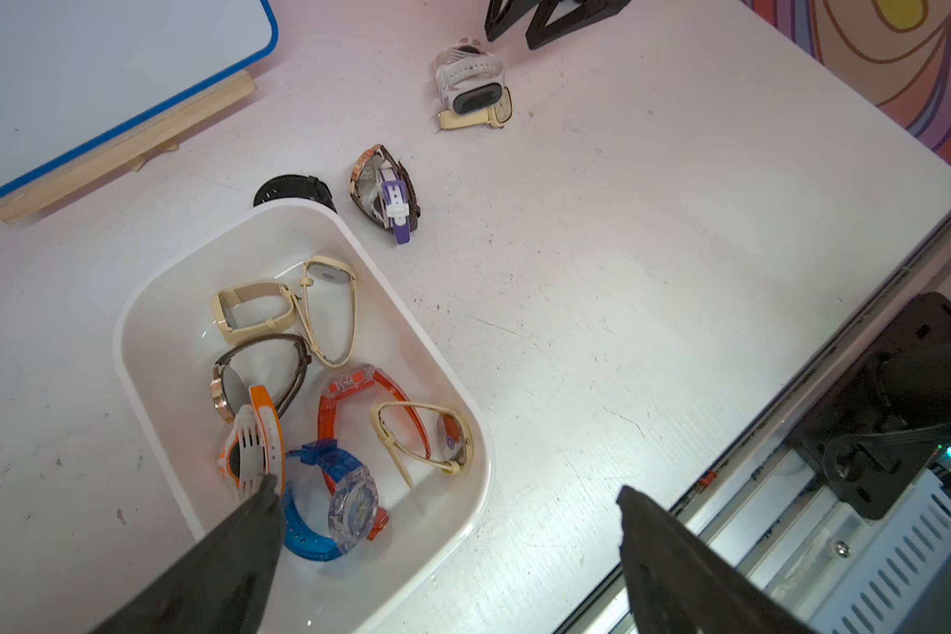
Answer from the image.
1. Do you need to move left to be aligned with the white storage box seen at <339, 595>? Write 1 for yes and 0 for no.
1
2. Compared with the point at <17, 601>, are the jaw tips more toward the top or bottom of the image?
The jaw tips are nearer the top of the image than the point at <17, 601>.
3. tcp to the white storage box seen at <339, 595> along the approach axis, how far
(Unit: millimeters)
Close to 60 millimeters.
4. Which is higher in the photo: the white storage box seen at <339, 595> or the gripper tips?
The gripper tips are higher in the photo.
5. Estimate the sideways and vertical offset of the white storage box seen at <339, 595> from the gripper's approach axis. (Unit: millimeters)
Move the gripper 66 millimeters left and 159 millimeters down.
